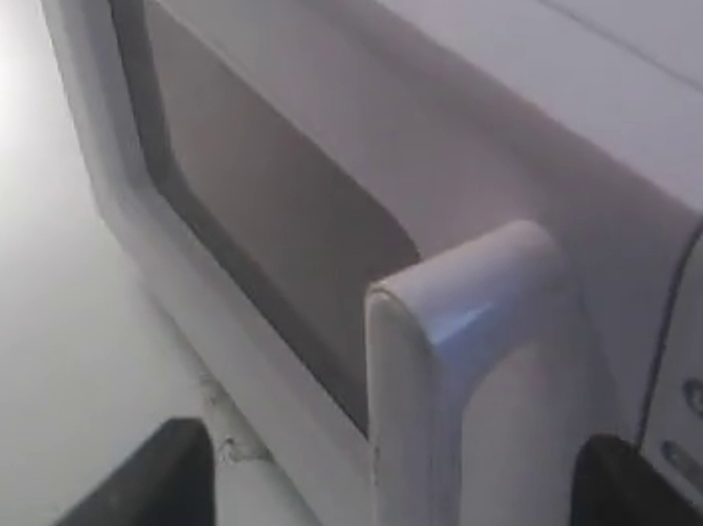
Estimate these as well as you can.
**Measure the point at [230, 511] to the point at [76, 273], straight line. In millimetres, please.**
163 mm or so.

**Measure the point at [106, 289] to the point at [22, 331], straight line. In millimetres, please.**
41 mm or so.

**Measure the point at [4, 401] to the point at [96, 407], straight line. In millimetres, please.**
39 mm or so.

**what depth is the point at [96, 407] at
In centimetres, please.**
Its depth is about 41.8 cm.

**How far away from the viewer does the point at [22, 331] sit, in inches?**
The depth is 17.8 in.

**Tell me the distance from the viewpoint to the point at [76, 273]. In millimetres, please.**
Roughly 480 mm from the viewpoint.

